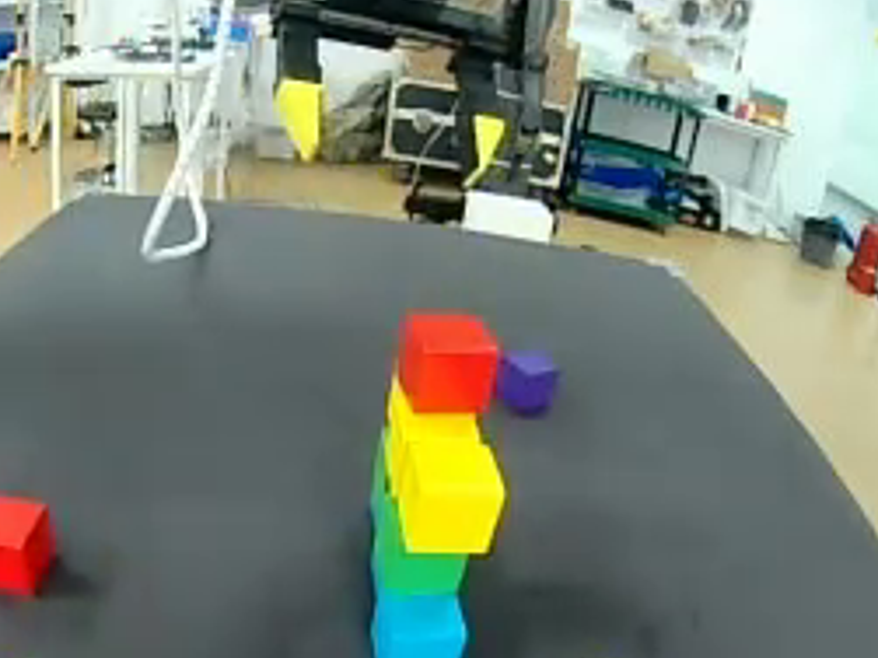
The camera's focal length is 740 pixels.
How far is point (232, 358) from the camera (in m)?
0.490
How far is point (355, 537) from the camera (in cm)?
35.6
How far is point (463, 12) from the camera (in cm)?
38.1
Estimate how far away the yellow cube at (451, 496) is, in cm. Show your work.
True size ≈ 4.1 cm
Endpoints: (451, 439), (451, 551)
Apparent size = 551 - 439 = 112 px
Depth = focal length * true size / apparent size = 740 * 4.1 / 112 = 27.1 cm
